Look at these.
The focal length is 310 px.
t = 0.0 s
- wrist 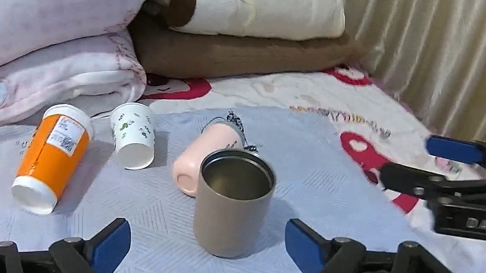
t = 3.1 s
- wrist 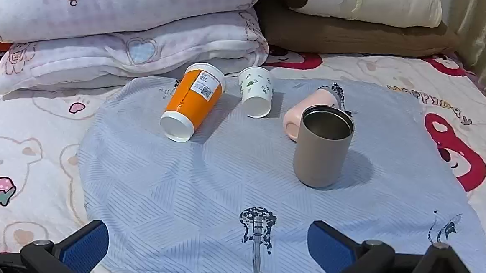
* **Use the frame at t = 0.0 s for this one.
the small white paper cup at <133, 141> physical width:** 2 in
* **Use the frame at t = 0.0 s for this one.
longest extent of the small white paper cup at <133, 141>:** 4 in
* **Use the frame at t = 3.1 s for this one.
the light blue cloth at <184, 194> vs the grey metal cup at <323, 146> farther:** The light blue cloth
